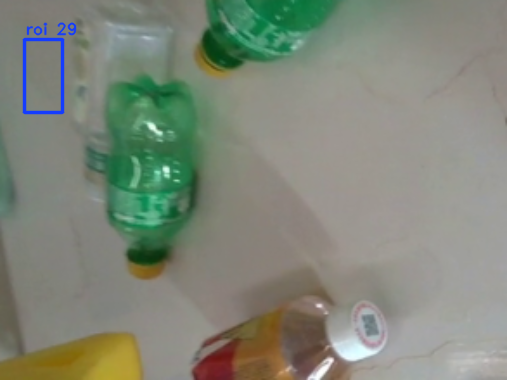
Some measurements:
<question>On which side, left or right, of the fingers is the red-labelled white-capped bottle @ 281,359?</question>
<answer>Easy: left.</answer>
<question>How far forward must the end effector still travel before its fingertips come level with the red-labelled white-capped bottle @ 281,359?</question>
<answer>5.6 inches forward.</answer>
